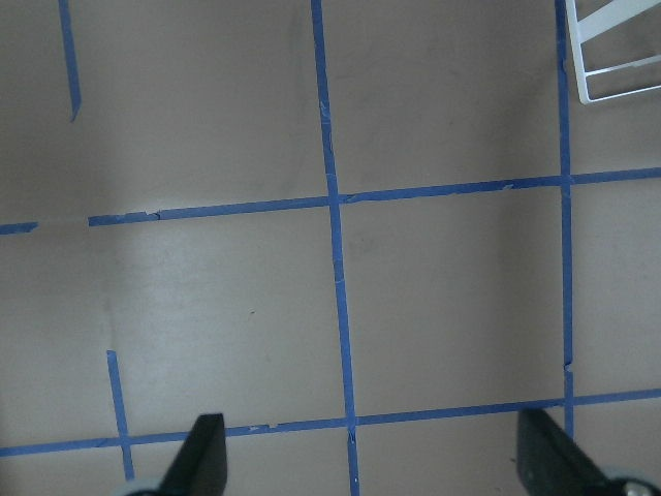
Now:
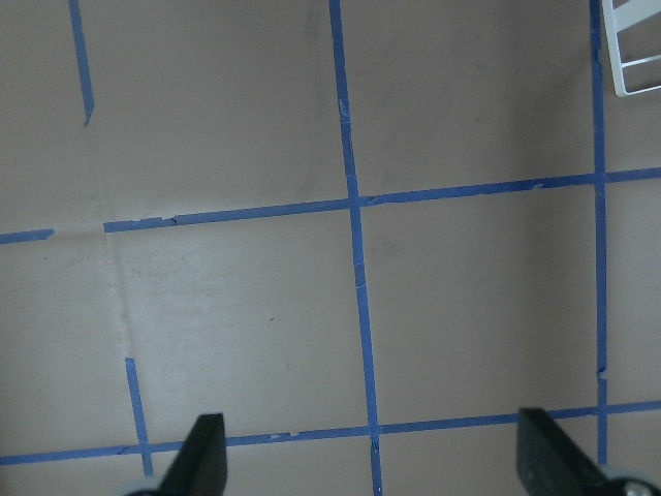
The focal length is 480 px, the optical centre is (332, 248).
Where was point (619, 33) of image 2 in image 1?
[582, 44]
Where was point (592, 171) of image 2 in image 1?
[558, 173]
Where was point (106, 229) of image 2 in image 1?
[90, 223]
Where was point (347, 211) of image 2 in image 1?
[327, 208]
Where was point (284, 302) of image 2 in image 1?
[265, 296]
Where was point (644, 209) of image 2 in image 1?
[607, 210]
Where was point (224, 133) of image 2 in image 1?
[208, 131]
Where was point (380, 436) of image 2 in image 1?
[356, 428]
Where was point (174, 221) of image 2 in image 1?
[157, 216]
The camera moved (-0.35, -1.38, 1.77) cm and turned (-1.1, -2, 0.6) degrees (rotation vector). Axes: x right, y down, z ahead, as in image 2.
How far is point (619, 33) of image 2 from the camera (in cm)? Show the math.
Same point in image 1: (582, 44)
Lens distortion: small
With the camera's turn undone = (582, 44) rotated by (1.1, 2, -0.6) degrees = (604, 26)
Disparity in x = 604 - 619 = -15 px
Pixels from centre = 604 - 332 = 272 px
Depth = (focal length * move right - pixels from centre * move ahead) / disparity = (480 * (-0.35) - 272 * 1.77) / (-15) = (-168 - 481.44) / (-15) = -649.44 / (-15) = 43.3 cm
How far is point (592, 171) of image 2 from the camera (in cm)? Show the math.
Same point in image 1: (558, 173)
Lens distortion: small
With the camera's turn undone = (558, 173) rotated by (1.1, 2, -0.6) degrees = (579, 160)
Disparity in x = 579 - 592 = -13 px
Pixels from centre = 579 - 332 = 247 px
Depth = (focal length * move right - pixels from centre * move ahead) / disparity = (480 * (-0.35) - 247 * 1.77) / (-13) = (-168 - 437.19) / (-13) = -605.19 / (-13) = 46.6 cm
